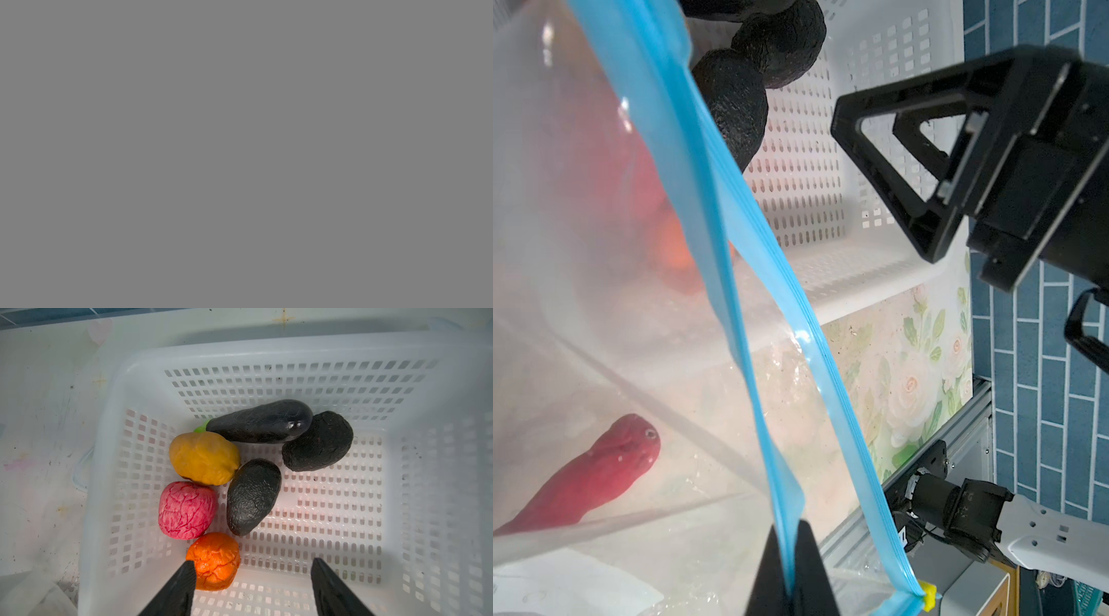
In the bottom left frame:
Width-wise, the pink bumpy ball at <186, 509> comes in at 2.5 in.
